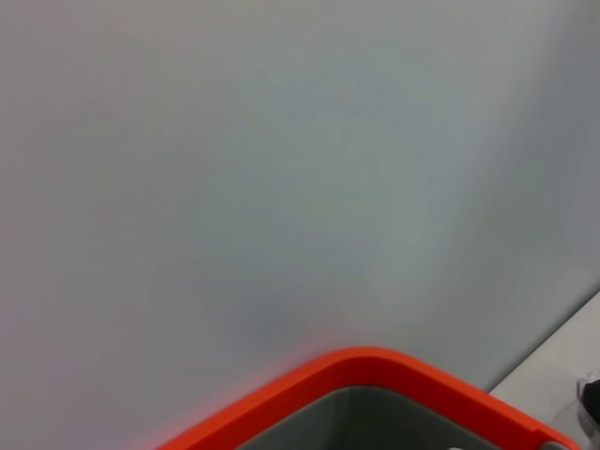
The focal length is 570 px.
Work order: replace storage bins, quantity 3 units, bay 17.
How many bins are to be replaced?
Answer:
3 units
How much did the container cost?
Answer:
Can't tell from the photo
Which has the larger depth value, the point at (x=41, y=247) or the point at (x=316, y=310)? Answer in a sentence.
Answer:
Out of the point at (x=41, y=247) and the point at (x=316, y=310), the one further from the camera is the point at (x=316, y=310).
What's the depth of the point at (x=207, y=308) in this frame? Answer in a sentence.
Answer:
The point at (x=207, y=308) has a depth from the camera of 10.7 inches.
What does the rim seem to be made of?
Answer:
It seems to be made of smooth plastic.
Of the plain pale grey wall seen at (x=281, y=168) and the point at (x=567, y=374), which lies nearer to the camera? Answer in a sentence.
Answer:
Between the point at (x=567, y=374) and the plain pale grey wall seen at (x=281, y=168), the nearer to the camera turns out to be the plain pale grey wall seen at (x=281, y=168).
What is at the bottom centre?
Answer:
A red-rimmed container
